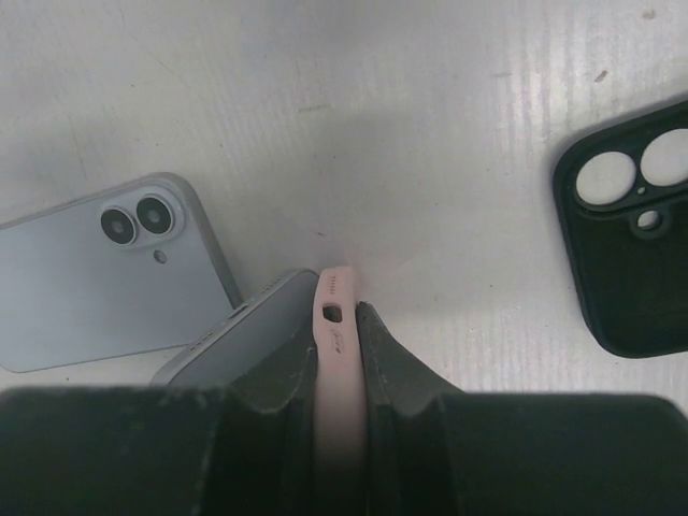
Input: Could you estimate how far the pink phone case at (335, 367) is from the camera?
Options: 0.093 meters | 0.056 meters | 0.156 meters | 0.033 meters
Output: 0.093 meters
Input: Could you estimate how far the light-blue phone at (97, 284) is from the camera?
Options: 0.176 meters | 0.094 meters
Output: 0.176 meters
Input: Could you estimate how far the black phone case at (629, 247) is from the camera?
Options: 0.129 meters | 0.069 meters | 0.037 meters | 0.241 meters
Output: 0.129 meters
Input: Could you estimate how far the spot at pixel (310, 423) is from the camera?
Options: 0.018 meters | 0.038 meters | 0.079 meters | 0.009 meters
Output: 0.079 meters
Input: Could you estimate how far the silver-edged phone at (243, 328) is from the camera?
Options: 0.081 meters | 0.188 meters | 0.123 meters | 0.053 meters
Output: 0.123 meters
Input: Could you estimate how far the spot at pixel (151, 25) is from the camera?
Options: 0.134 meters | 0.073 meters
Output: 0.134 meters
